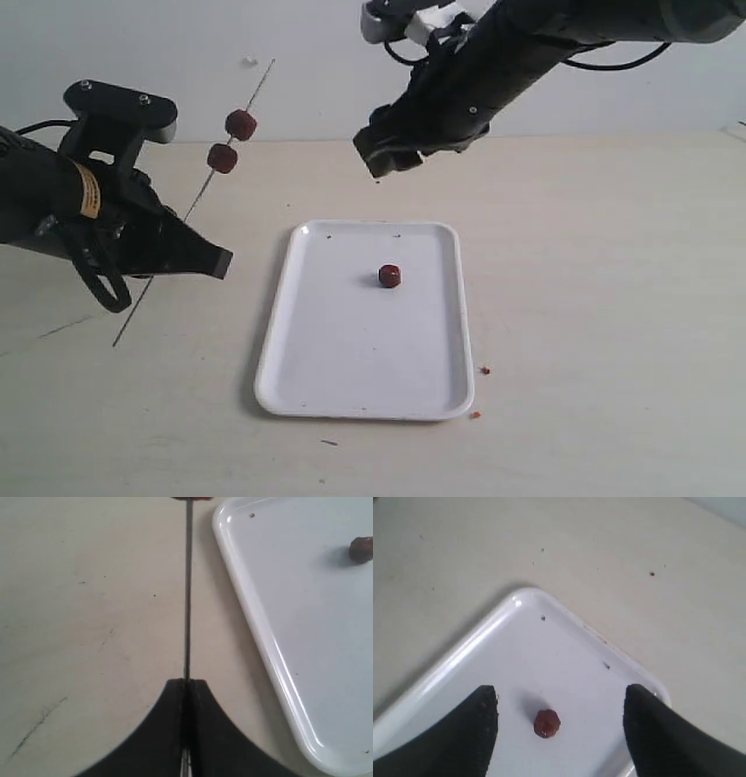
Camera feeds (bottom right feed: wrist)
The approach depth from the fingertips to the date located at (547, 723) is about 9.8 centimeters.
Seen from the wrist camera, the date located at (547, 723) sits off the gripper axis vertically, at 8.8 centimeters down.
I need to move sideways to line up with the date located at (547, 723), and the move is 1.0 centimeters to the left.
